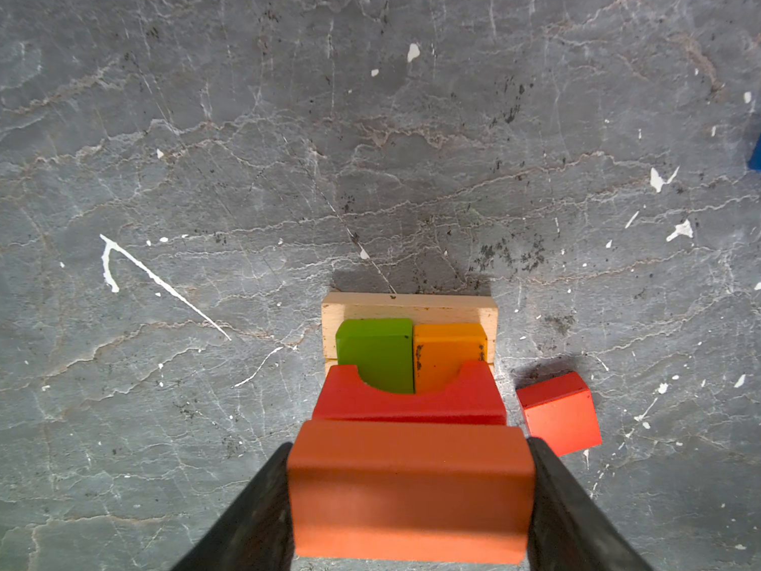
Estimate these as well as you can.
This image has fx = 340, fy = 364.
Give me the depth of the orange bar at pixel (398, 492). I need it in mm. about 81 mm
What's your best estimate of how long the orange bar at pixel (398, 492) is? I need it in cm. about 5.9 cm
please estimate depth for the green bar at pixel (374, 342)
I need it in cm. about 12.9 cm
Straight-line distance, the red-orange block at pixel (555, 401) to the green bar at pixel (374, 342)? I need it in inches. about 3.4 in
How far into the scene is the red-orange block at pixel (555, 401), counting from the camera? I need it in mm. about 151 mm
